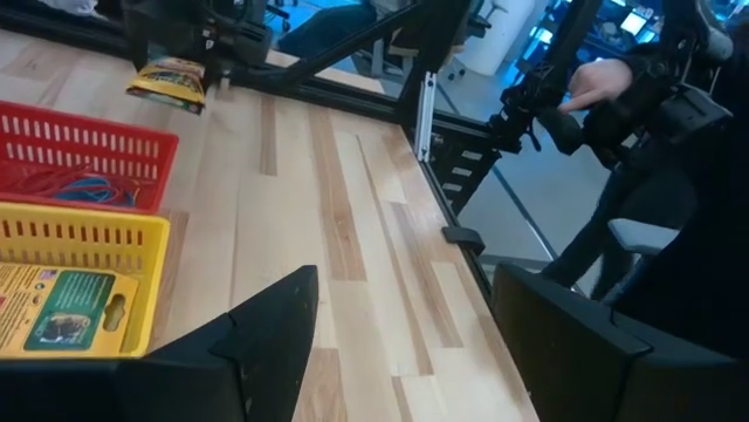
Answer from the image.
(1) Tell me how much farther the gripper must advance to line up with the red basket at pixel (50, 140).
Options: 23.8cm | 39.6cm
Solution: 23.8cm
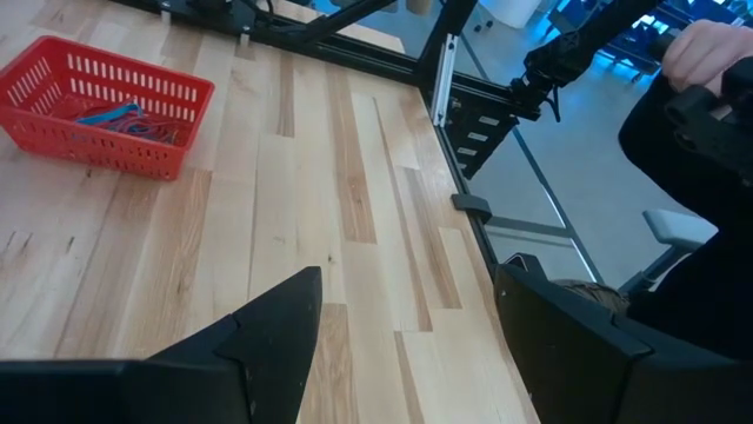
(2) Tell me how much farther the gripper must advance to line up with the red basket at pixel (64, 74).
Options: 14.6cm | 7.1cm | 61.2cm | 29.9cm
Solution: 29.9cm
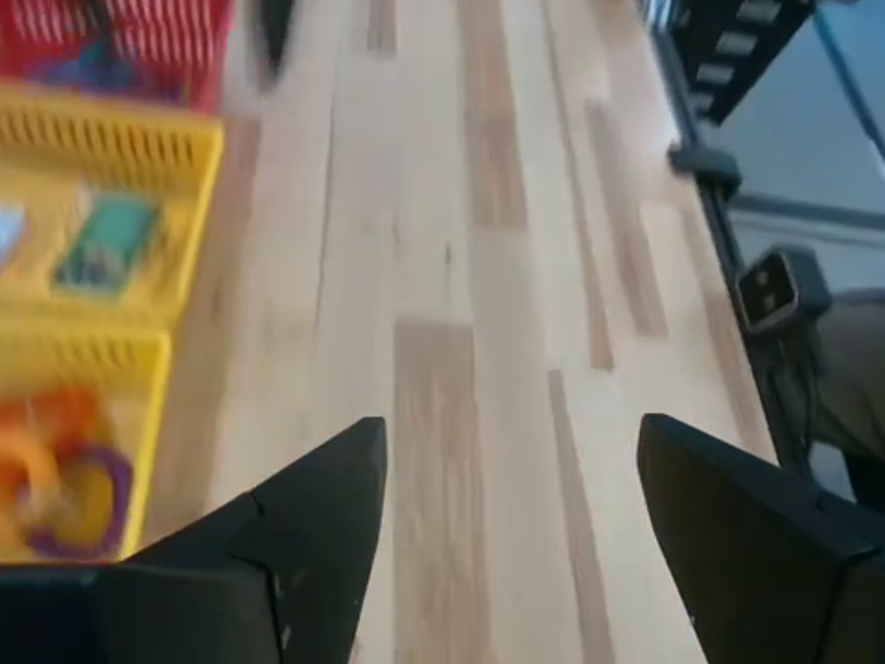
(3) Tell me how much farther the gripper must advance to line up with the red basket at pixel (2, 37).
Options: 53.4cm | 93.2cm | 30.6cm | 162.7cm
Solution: 30.6cm
